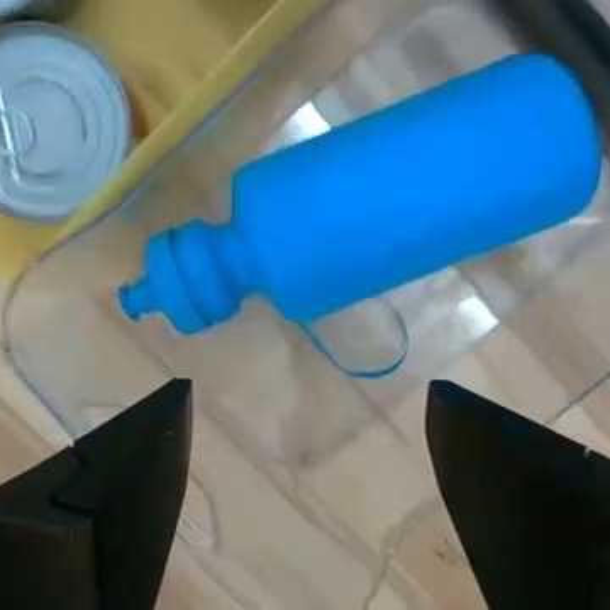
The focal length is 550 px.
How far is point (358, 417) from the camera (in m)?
0.298
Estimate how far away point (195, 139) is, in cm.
27.8
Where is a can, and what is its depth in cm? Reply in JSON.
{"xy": [38, 104], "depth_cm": 25.0}
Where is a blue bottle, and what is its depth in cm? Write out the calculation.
Position in the image: (463, 170)
Endpoints: (327, 134), (388, 288)
Size in the image = sqrt((388 - 327)^2 + (288 - 134)^2) = 166 px
Real size: about 6.8 cm
Depth = focal length * real size / size in the image = 550 * 6.8 / 166 = 22.5 cm
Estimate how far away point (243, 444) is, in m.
0.304
